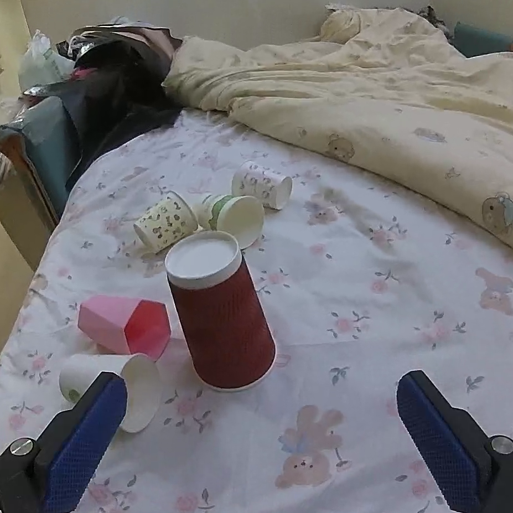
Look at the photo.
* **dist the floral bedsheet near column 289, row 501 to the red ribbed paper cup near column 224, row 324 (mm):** 151
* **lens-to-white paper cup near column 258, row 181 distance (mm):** 485
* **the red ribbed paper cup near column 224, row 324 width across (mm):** 66
